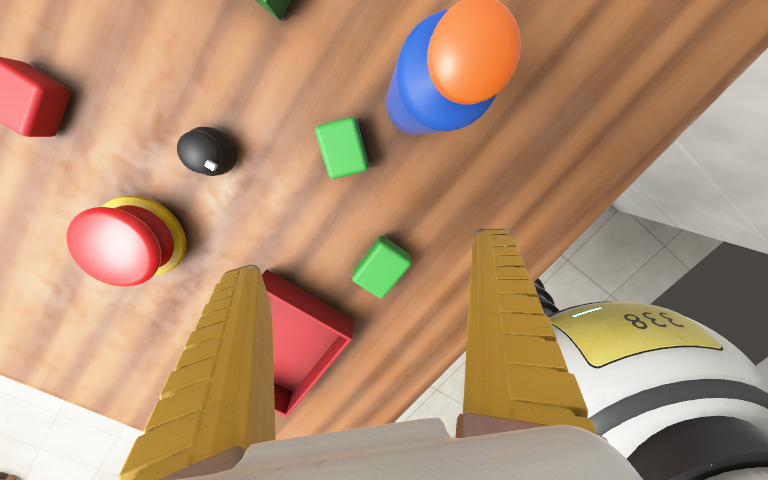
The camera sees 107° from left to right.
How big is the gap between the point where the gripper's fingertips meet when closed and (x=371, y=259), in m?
0.121

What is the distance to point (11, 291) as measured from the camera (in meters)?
0.315

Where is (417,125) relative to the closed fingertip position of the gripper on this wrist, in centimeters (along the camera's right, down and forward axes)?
(2.9, -8.5, 0.3)

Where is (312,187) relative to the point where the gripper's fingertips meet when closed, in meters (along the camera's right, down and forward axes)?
(-0.064, -0.070, 0.122)

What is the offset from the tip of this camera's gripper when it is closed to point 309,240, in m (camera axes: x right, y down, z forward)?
(-0.072, -0.016, 0.141)

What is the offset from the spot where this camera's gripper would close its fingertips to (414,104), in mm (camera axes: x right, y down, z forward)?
(24, -87, -21)

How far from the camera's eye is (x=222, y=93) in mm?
258

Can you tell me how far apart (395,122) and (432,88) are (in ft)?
0.357

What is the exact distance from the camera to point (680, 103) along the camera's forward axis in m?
0.276

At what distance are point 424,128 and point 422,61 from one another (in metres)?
0.038

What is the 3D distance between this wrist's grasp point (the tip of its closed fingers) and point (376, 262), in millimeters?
122

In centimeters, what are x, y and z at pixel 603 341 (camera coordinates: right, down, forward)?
(24.8, 11.5, 32.0)

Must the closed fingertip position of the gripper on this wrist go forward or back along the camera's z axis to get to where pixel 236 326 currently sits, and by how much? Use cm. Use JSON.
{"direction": "back", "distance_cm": 6.5}

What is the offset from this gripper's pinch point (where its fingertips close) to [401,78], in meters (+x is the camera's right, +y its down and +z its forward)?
(0.018, -0.099, -0.024)

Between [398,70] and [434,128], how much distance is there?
0.034 m

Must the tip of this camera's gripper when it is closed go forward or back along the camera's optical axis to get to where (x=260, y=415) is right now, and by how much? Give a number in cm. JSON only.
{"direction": "back", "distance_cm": 8.9}

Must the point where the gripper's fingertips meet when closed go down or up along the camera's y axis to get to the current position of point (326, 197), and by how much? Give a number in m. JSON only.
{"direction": "up", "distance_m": 0.061}

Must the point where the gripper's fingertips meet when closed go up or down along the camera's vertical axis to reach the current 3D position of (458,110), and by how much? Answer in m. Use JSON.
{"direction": "up", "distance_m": 0.083}

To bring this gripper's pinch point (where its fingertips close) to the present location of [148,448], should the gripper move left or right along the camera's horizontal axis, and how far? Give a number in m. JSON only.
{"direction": "left", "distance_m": 0.042}

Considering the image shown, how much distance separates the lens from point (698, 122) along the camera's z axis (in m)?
0.522
